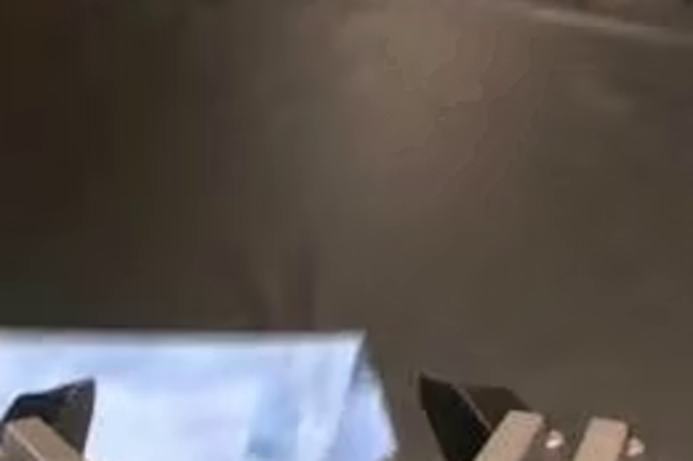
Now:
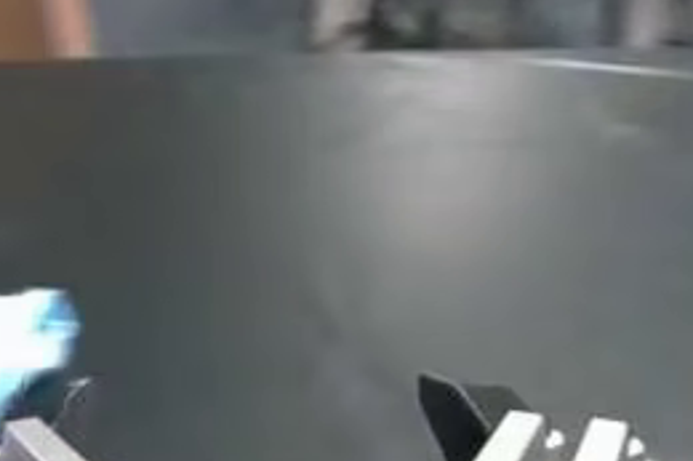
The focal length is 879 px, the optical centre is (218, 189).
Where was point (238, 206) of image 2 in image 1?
[187, 162]
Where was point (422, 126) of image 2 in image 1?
[395, 77]
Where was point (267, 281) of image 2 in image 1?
[212, 257]
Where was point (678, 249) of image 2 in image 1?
[660, 246]
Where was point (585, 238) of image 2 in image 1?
[561, 226]
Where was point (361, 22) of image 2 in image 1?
out of view
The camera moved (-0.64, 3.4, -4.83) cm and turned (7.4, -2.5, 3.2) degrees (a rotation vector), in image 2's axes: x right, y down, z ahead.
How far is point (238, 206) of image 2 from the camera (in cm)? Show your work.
In image 1: (187, 162)
Lens distortion: small
With the camera's turn undone = (187, 162) rotated by (-7.4, 2.5, -3.2) degrees = (227, 276)
Disparity in y = 276 - 206 = 70 px
Pixels from centre = 276 - 189 = 87 px
Depth = (focal length * move down - pixels from centre * move ahead) / disparity = (879 * 3.4 - 87 * (-4.83)) / 70 = (2988.6 - (-420.21)) / 70 = 3408.81 / 70 = 48.7 cm
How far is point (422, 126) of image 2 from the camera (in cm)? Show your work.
In image 1: (395, 77)
Lens distortion: small
With the camera's turn undone = (395, 77) rotated by (-7.4, 2.5, -3.2) degrees = (430, 180)
Disparity in y = 180 - 126 = 54 px
Pixels from centre = 180 - 189 = -9 px
Depth = (focal length * move down - pixels from centre * move ahead) / disparity = (879 * 3.4 - (-9) * (-4.83)) / 54 = (2988.6 - 43.47) / 54 = 2945.13 / 54 = 54.5 cm
